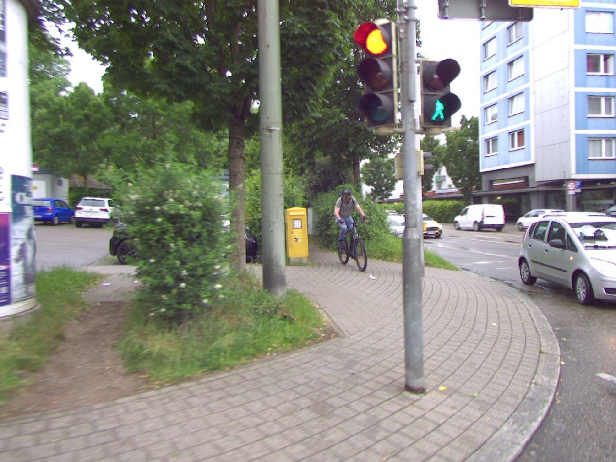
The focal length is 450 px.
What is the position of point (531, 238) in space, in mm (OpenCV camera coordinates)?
(5165, 162, 10461)

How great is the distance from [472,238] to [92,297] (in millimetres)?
20802

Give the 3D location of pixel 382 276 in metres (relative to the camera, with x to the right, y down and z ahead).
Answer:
(1.57, 0.93, 9.64)

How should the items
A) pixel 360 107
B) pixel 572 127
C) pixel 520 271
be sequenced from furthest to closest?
1. pixel 572 127
2. pixel 520 271
3. pixel 360 107

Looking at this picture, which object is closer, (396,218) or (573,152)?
(396,218)

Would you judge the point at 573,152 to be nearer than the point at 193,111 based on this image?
No

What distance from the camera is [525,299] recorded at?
27.5 ft

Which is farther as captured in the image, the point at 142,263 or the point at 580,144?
the point at 580,144

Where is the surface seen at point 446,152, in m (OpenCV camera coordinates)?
(13.56, -7.38, 44.17)

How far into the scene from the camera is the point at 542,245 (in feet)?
32.1

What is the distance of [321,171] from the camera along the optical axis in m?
18.8

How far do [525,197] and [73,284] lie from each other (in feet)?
139

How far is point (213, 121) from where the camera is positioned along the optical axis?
7369 millimetres

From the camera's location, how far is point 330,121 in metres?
14.6

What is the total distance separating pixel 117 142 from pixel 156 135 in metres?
2.27

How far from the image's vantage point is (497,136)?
38.5 meters

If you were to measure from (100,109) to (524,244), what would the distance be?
25.8 metres

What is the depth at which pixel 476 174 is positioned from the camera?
43.3 m

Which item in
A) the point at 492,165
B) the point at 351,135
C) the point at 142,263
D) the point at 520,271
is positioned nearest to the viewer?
the point at 142,263

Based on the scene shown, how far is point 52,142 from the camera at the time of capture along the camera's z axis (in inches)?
1096

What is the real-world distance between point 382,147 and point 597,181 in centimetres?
2589

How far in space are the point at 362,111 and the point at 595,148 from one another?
3323 cm

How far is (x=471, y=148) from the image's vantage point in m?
41.0
